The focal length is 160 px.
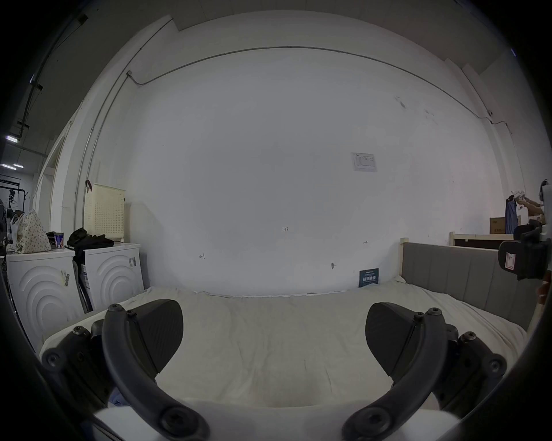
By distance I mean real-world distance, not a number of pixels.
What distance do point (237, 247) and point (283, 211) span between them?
1.392 feet

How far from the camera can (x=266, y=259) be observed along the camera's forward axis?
1.14 meters

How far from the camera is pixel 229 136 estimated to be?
1.18 meters

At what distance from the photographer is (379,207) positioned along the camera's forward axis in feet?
3.72

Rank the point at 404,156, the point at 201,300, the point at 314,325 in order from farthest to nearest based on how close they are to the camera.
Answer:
the point at 404,156
the point at 201,300
the point at 314,325

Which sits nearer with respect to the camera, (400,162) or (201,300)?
(201,300)

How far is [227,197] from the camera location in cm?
116.8

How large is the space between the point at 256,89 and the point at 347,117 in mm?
863

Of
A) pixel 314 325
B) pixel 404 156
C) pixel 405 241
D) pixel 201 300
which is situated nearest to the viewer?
pixel 314 325

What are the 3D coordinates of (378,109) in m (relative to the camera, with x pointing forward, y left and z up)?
(1.166, -1.019, 1.118)

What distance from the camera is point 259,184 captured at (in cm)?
116.4

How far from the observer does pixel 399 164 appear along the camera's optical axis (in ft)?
3.74

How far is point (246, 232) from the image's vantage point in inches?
45.41

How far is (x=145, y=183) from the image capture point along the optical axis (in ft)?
3.97

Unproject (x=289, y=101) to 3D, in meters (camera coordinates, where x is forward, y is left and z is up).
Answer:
(1.184, -0.111, 1.051)

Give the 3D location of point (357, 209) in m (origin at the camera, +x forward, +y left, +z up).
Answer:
(1.139, -0.612, 0.088)

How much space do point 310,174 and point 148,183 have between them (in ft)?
4.77

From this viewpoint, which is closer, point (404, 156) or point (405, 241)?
point (405, 241)

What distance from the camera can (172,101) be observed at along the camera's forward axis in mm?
1224

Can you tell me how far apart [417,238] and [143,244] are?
2.50 m

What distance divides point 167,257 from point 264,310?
3.128 ft

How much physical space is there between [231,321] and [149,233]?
112.6cm

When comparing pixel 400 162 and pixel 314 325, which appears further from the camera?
pixel 400 162
